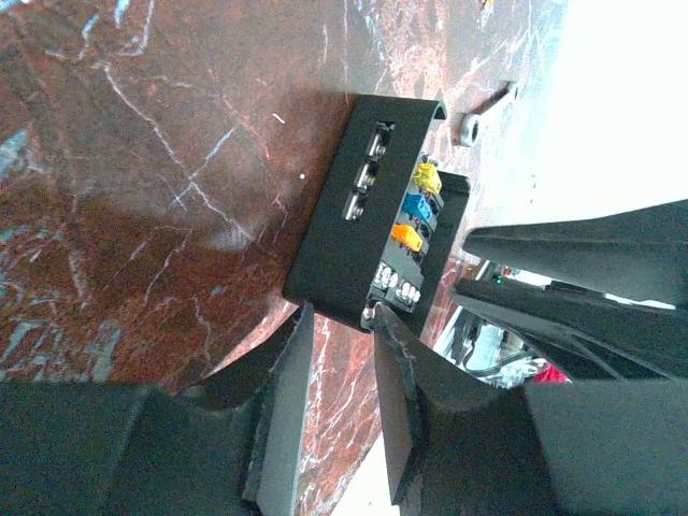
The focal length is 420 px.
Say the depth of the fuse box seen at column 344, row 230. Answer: Depth: 0.15m.
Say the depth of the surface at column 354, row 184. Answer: Depth: 0.15m.
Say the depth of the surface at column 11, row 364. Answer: Depth: 0.08m.
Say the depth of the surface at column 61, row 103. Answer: Depth: 0.08m.
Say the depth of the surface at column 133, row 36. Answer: Depth: 0.08m.
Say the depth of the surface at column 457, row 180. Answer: Depth: 0.21m.
